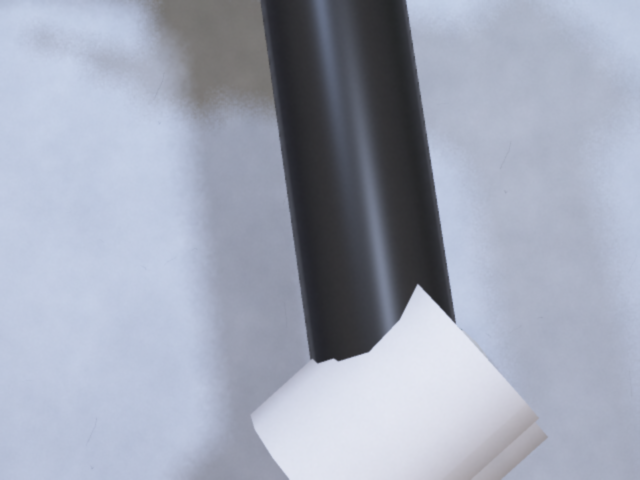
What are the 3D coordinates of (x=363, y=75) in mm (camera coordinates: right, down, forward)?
(18, -67, 503)

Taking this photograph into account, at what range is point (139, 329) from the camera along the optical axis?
0.87 meters

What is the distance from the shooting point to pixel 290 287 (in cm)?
86.7

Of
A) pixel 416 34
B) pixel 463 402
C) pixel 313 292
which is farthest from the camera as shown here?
pixel 416 34

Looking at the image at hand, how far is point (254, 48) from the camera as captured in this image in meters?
0.86

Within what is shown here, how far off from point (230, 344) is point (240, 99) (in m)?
0.17

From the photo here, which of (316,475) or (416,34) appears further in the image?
(416,34)

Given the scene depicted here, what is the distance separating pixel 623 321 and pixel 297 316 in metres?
0.23

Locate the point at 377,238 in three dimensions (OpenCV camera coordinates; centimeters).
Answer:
(2.3, -0.1, 49.4)

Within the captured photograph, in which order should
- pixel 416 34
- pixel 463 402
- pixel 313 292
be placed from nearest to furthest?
pixel 463 402 → pixel 313 292 → pixel 416 34

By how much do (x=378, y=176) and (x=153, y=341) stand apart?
0.41m

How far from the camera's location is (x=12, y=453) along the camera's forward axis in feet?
2.85

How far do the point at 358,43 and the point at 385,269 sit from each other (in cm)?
9.4

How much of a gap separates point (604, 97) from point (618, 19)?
0.06 meters

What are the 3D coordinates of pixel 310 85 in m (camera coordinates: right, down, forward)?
(-0.004, -0.064, 0.507)

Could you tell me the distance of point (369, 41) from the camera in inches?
19.94

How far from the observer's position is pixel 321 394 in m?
0.49

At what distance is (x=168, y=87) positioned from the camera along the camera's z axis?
863mm

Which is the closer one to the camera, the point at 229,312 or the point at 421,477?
the point at 421,477

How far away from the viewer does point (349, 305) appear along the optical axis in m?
0.49

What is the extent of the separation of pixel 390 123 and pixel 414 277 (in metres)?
0.06

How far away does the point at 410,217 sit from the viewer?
500mm

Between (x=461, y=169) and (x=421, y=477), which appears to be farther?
(x=461, y=169)
